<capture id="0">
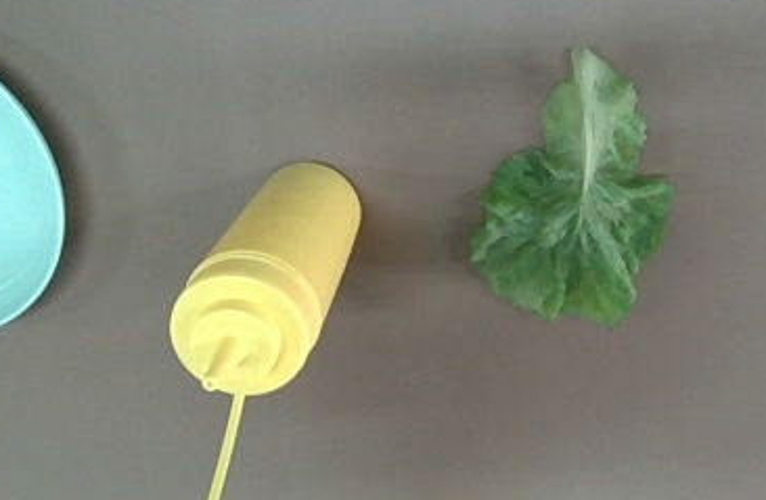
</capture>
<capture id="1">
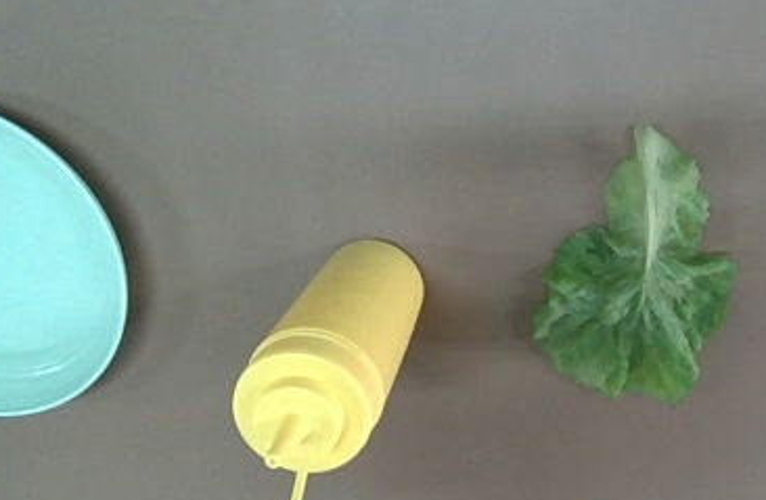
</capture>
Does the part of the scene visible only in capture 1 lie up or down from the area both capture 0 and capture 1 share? up
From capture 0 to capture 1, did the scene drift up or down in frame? down
